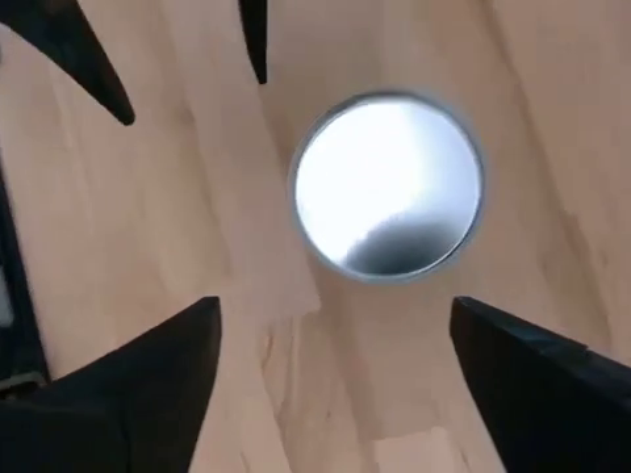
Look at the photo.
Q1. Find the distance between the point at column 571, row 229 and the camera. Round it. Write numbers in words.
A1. Nine inches

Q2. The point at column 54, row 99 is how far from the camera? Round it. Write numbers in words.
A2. Eleven inches

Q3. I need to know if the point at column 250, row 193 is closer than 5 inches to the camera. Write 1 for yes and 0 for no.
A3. 0

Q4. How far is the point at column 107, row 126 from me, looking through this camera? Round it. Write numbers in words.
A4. Eleven inches

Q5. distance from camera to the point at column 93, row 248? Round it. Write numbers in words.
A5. Eleven inches

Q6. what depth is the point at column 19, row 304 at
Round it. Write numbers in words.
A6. Eleven inches

